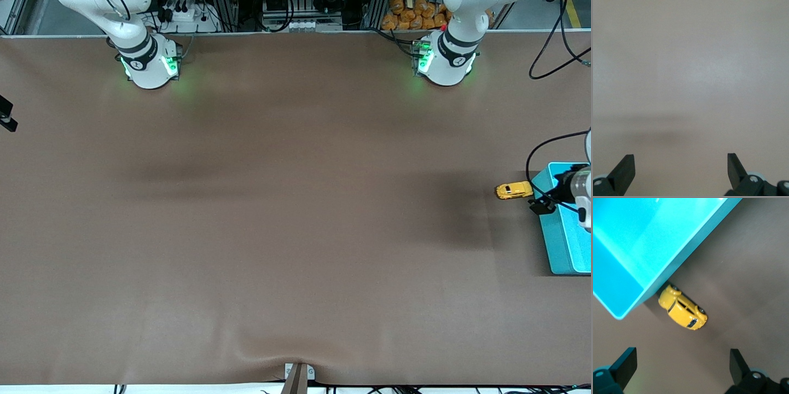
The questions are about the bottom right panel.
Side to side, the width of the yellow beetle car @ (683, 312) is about 0.051 meters.
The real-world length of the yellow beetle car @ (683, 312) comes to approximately 0.105 meters.
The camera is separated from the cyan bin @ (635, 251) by 0.325 meters.
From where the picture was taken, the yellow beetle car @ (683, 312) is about 0.299 meters away.
